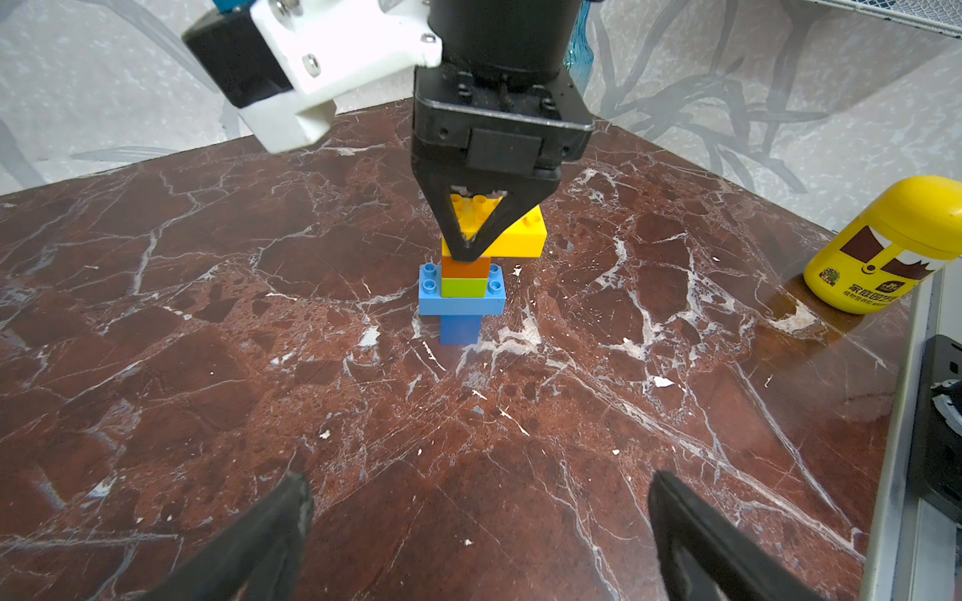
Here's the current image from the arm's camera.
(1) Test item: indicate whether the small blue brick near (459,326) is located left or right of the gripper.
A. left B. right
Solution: A
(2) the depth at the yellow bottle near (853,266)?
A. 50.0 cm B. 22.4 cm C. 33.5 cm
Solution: C
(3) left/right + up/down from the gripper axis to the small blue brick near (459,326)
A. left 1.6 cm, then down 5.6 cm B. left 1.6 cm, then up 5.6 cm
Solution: A
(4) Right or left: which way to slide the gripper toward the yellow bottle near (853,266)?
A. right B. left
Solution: A
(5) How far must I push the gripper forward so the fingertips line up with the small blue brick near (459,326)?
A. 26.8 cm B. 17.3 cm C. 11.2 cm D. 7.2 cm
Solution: B
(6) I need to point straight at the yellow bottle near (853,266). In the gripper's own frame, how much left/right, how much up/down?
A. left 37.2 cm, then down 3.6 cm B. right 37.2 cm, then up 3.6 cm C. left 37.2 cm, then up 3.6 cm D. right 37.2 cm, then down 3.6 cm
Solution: D
